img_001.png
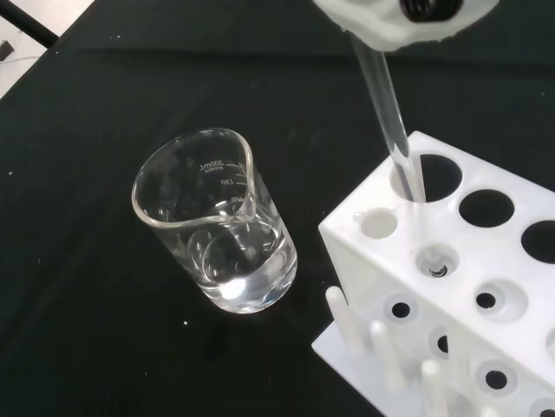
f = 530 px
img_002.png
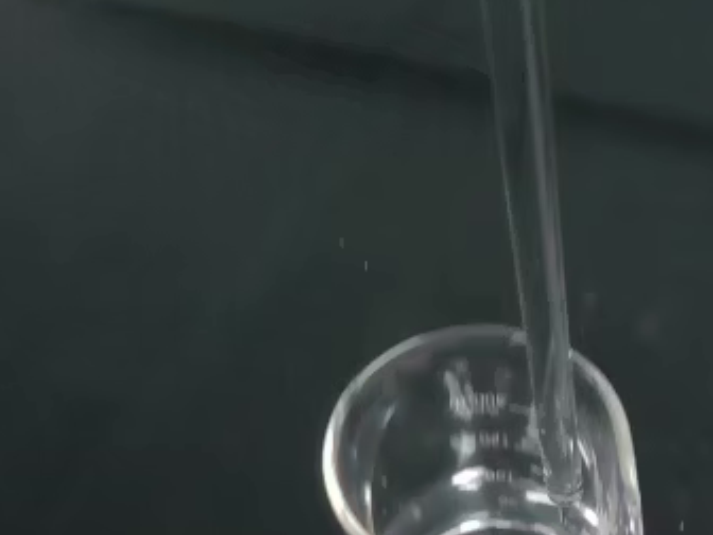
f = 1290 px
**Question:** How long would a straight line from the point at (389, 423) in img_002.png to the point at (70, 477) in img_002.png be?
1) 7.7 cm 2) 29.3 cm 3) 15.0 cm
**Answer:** 3

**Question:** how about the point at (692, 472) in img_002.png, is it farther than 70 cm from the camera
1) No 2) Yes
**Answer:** 1

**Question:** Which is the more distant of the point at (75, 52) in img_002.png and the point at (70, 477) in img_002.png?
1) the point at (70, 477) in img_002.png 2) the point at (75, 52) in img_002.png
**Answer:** 2

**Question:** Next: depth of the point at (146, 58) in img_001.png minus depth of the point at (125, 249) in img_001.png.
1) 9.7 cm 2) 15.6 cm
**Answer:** 2

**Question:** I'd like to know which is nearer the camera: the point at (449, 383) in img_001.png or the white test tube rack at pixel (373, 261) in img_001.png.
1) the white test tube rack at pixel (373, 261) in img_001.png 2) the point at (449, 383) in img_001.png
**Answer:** 1

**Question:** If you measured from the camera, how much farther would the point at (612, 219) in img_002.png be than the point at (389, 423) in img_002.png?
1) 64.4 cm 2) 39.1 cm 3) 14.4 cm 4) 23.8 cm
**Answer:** 3

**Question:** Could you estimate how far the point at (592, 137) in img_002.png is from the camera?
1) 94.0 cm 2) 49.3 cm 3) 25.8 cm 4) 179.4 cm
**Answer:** 2

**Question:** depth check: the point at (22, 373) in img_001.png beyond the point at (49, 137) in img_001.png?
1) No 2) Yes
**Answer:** 1

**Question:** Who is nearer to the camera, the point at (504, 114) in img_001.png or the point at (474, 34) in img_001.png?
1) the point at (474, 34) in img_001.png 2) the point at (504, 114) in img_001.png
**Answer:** 2

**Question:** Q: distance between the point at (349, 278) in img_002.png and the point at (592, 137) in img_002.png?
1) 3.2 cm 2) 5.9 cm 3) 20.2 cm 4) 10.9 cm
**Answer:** 4

